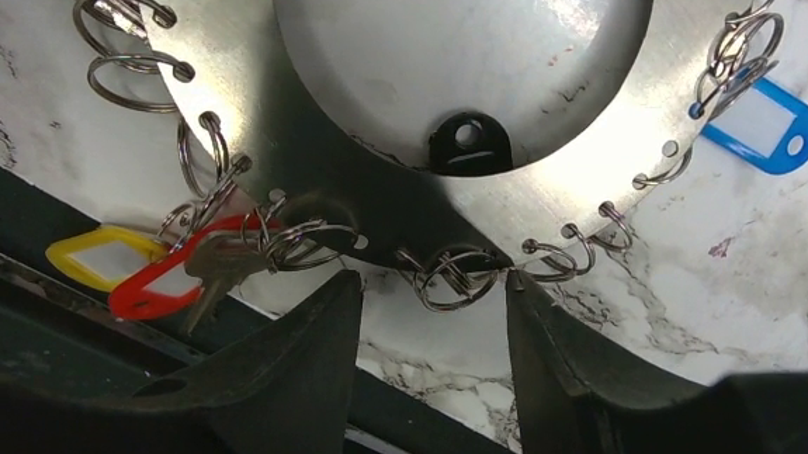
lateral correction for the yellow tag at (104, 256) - Left: 8.8 centimetres.
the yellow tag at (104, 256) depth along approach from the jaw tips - 0.5 centimetres.
